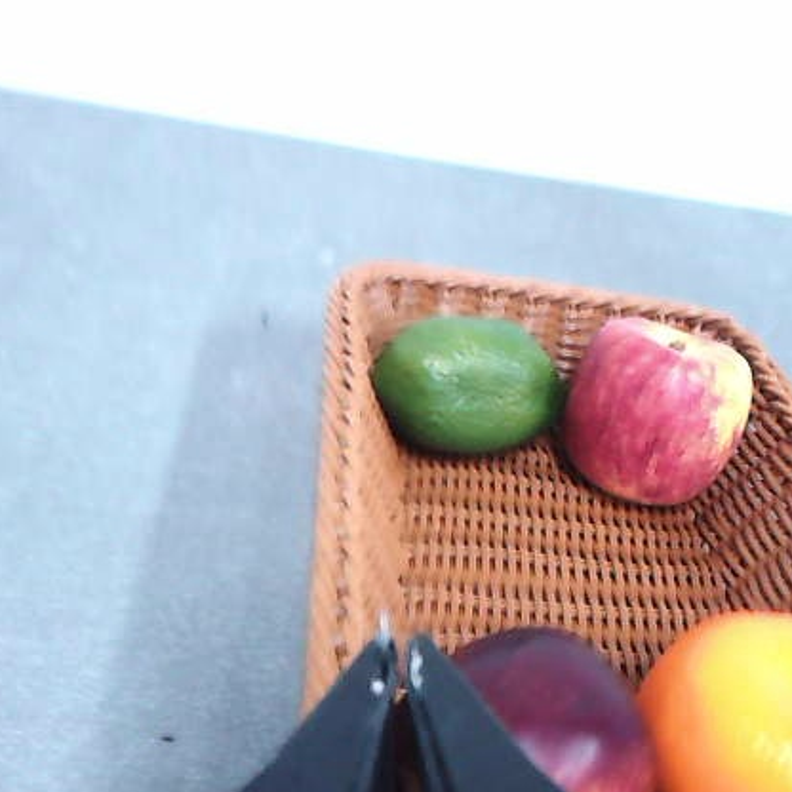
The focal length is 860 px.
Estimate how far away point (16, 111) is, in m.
0.614
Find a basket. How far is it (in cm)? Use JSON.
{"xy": [469, 547], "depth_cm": 33.2}
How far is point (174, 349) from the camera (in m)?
0.422
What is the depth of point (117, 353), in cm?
41.1
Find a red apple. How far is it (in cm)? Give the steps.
Position in the image: (659, 395)
Edge pixels: (629, 499), (680, 332)
Apparent size = sqrt((680 - 629)^2 + (499 - 332)^2) = 175 px
Physical size: about 7.1 cm
Distance from the camera = focal length * physical size / apparent size = 860 * 7.1 / 175 = 34.9 cm
